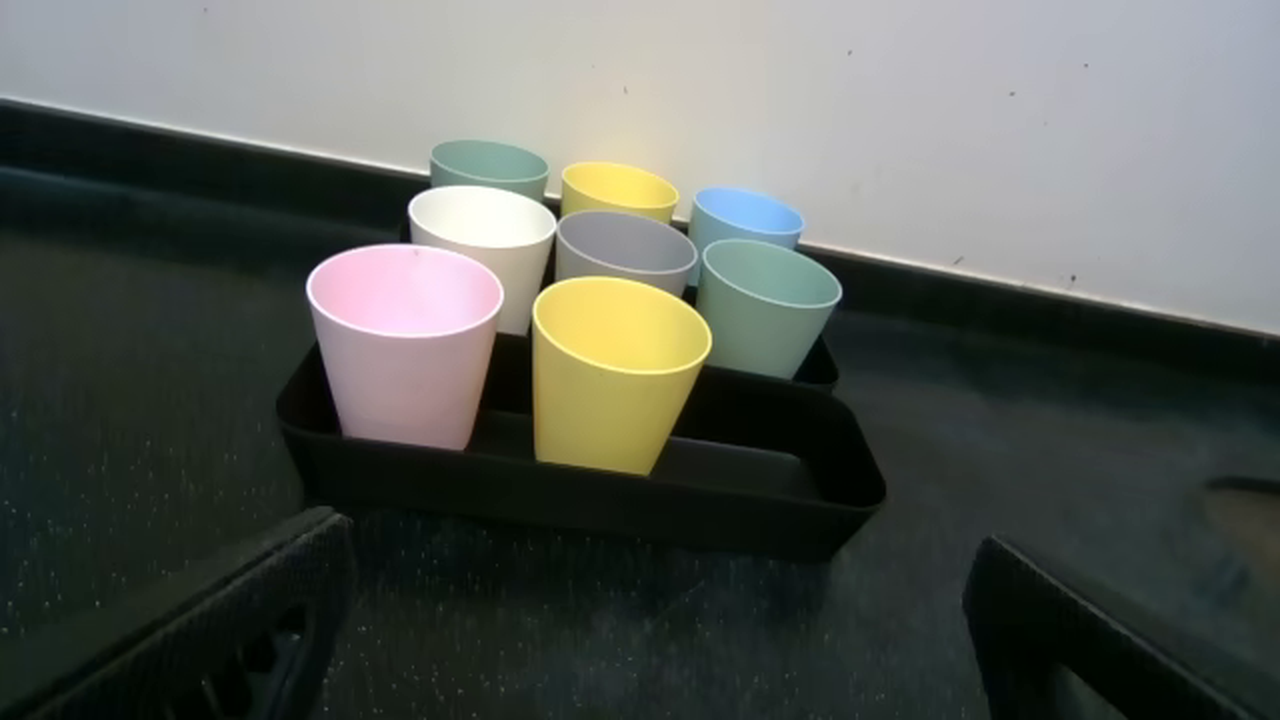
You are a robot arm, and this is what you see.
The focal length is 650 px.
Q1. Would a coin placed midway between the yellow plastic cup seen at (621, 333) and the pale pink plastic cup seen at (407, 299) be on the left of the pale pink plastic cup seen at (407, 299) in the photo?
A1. no

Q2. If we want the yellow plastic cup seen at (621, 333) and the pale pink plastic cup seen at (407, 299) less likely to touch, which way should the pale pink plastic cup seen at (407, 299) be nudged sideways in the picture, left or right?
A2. left

